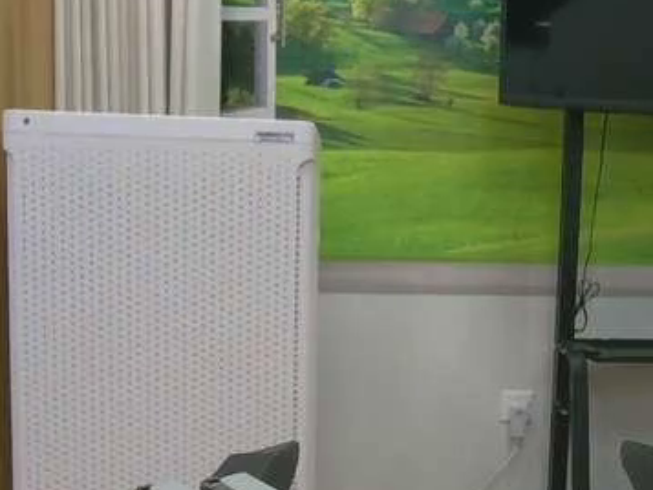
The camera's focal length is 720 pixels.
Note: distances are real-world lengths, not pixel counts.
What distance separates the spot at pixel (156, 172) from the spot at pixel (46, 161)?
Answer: ~19cm.
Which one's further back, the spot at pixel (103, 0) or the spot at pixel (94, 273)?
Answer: The spot at pixel (103, 0).
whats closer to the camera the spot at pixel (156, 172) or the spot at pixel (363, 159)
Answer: The spot at pixel (156, 172).
